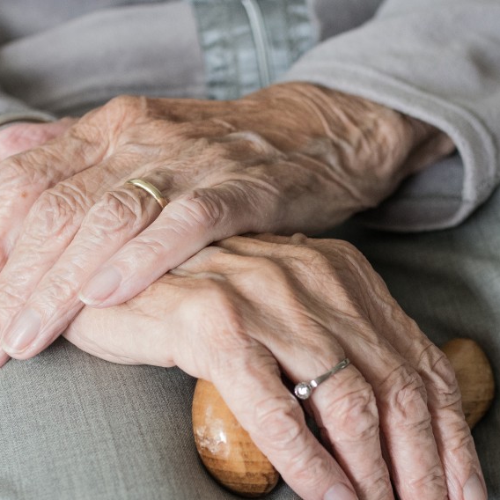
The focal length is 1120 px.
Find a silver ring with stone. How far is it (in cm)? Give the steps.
Location: (311, 385)
Opposite edges: (295, 394), (349, 360)
Apparent size = √((349 − 295)² + (394 − 360)²) = 64 px
Physical size ≈ 2.0 cm
Depth = focal length × physical size / apparent size = 1120 × 2.0 / 64 = 35.0 cm
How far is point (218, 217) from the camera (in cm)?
37.3
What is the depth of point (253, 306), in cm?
35.2
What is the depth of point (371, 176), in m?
0.456
